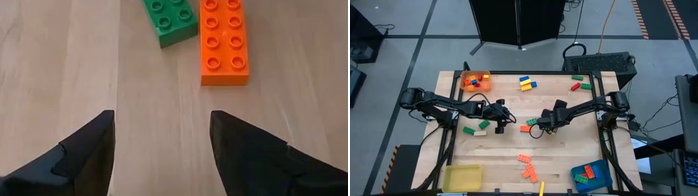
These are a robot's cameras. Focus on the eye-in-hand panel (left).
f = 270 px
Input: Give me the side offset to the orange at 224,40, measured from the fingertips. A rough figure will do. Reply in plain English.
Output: 50 mm right to line up with the orange at 224,40.
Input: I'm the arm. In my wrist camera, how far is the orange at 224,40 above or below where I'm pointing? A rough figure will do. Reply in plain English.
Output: Move 17 mm up.
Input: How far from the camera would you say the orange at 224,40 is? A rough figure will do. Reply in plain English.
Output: Maybe 190 mm.
